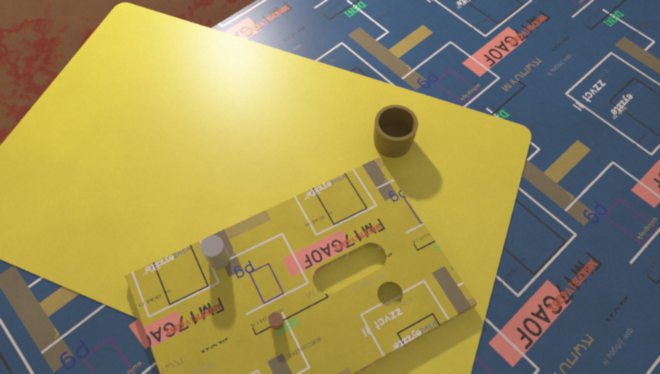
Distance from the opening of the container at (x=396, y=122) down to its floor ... 2.3 centimetres
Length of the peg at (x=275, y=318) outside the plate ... 1.2 centimetres
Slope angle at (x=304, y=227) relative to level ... 0°
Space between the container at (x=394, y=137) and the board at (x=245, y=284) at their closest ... 0.7 centimetres
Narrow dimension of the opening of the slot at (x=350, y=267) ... 2.1 centimetres
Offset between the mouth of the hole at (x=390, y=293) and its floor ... 0.8 centimetres
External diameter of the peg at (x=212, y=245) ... 1.5 centimetres
